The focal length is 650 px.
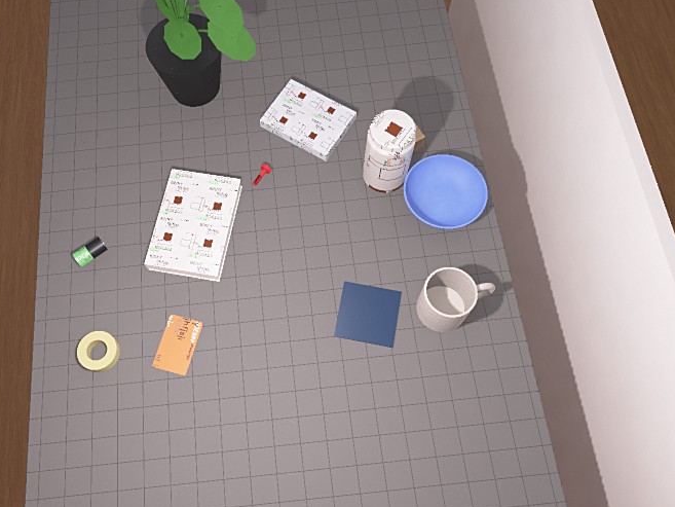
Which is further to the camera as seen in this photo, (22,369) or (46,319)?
(22,369)

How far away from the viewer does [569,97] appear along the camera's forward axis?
40.79 inches

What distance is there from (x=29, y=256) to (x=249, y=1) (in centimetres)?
99.5

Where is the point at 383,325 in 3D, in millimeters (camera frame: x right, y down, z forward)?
(70, 110, 1014)

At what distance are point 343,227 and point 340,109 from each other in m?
0.216

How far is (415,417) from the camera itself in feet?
3.170

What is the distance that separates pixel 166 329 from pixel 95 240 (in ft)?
0.623

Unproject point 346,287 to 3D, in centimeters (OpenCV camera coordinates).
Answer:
(1.4, 5.3, 103.6)

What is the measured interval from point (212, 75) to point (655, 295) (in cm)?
74.2

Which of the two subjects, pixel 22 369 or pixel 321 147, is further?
pixel 22 369

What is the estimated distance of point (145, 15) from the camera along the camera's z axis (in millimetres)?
1233

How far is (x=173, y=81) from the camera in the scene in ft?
3.510

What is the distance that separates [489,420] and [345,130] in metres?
0.524

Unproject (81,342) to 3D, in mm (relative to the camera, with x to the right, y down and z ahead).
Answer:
(-389, 136, 972)

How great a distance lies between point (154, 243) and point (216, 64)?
31.4 centimetres

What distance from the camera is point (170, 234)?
103.6 cm

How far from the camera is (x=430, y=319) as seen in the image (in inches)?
38.63

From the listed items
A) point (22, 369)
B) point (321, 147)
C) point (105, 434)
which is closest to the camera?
point (105, 434)

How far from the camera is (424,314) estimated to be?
987mm

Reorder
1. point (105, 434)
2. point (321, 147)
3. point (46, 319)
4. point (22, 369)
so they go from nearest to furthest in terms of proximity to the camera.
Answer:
1. point (105, 434)
2. point (46, 319)
3. point (321, 147)
4. point (22, 369)

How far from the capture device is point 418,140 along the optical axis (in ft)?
3.623

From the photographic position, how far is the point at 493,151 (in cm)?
141.8

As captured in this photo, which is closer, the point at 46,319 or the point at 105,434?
the point at 105,434
